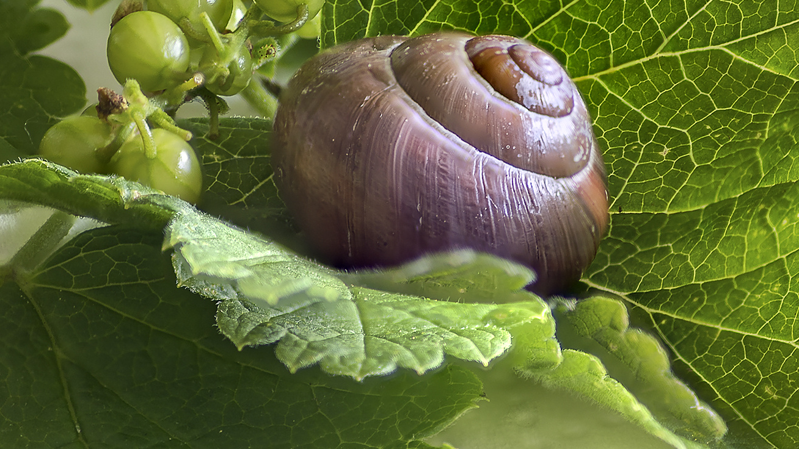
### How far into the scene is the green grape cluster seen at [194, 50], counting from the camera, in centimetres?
roughly 7.7 centimetres

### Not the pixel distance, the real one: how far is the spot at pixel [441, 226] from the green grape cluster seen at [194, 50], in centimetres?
roughly 2.3 centimetres

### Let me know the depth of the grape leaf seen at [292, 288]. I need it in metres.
roughly 0.053 metres

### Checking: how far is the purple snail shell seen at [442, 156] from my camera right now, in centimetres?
roughly 6.8 centimetres

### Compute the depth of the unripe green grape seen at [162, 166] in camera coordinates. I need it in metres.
roughly 0.069 metres

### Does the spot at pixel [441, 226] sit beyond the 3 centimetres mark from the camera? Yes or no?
yes

